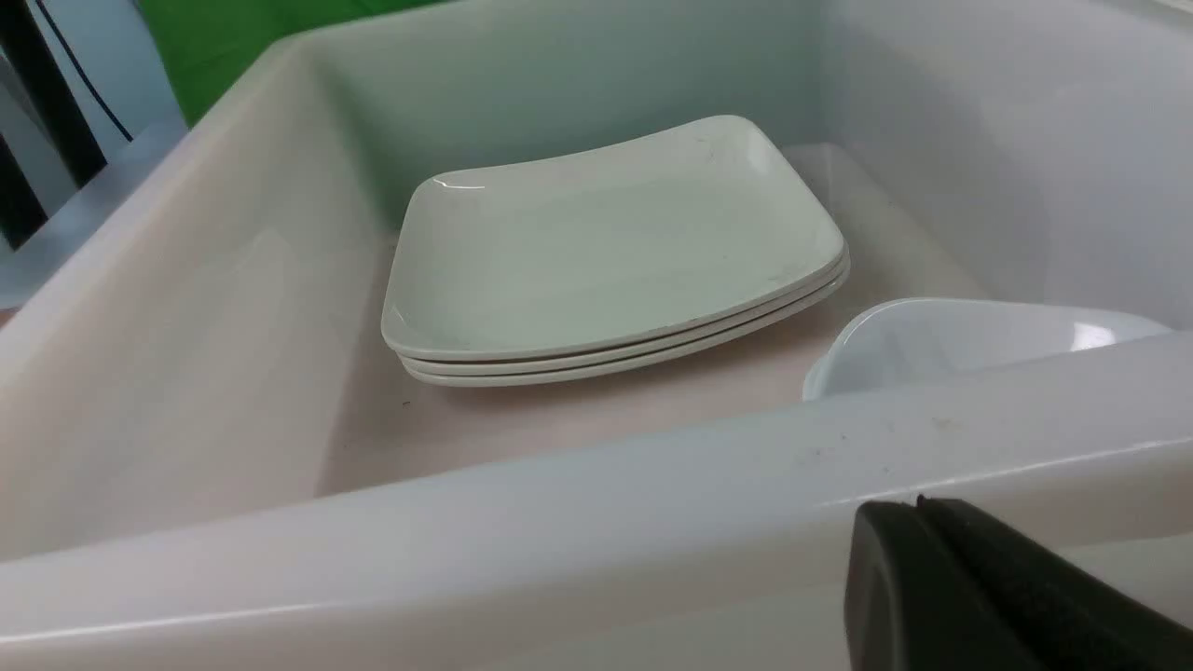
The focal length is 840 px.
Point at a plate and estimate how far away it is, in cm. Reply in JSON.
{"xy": [602, 248], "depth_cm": 47.7}
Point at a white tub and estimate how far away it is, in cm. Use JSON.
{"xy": [975, 119], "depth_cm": 40.6}
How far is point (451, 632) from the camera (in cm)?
13.1
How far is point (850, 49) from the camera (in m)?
0.532
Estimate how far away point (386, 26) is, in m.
0.542
